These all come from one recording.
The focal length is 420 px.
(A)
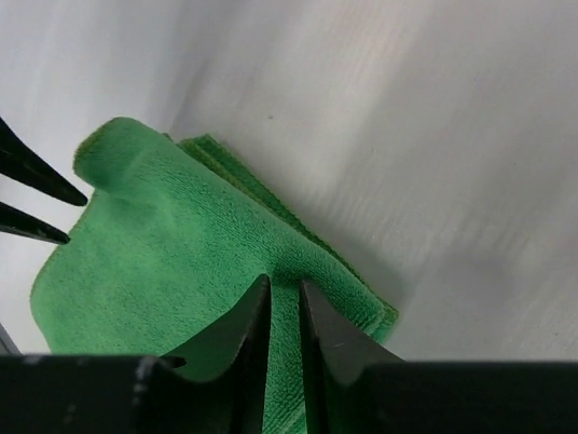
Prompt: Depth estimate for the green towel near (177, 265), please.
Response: 7.1 in.

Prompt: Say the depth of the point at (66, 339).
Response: 7.9 in.

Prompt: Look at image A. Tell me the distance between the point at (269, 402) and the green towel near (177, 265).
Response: 2.7 in.

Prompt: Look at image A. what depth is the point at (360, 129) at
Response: 7.0 in.

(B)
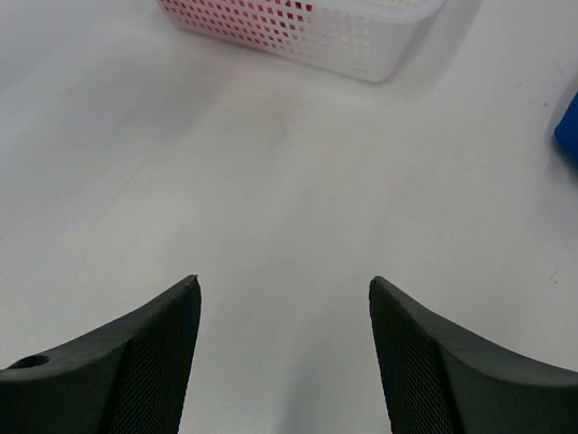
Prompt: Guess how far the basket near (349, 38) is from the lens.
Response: 15.6 in.

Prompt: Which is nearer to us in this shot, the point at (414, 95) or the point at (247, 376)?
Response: The point at (247, 376).

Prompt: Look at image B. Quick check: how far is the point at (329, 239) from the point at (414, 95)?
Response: 7.4 in.

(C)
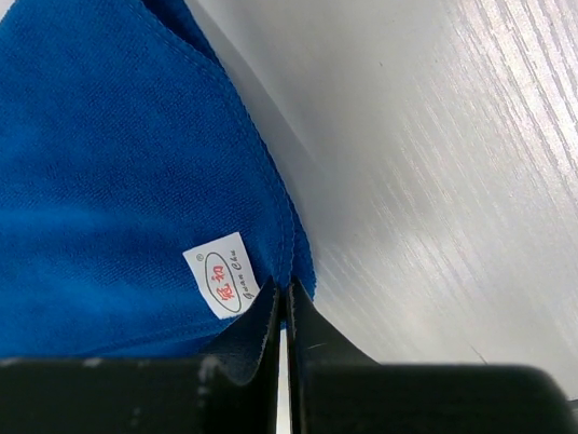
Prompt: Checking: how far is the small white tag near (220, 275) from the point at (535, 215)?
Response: 4.8 in.

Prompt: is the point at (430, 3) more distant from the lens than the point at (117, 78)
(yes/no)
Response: No.

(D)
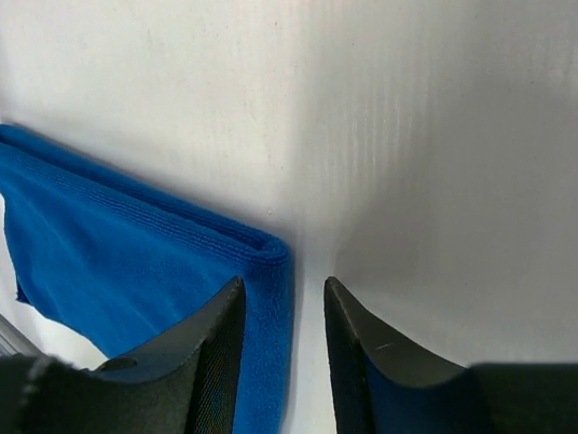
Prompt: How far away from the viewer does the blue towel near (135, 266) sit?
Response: 8.6 in.

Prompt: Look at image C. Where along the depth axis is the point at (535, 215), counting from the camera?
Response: 6.0 in.

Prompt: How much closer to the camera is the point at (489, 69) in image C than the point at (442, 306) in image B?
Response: 7.2 in.

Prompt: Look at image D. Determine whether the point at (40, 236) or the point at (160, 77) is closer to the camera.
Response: The point at (160, 77).

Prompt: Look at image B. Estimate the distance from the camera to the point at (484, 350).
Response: 3.4 in.

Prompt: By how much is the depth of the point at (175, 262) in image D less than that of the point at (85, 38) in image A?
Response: 3.6 in.

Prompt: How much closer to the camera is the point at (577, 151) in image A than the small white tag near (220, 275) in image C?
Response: 1.7 in.

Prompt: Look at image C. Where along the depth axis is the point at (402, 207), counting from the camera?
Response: 6.4 in.

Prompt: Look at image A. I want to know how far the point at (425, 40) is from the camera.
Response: 6.5 in.

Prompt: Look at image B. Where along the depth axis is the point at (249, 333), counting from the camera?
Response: 12.5 in.

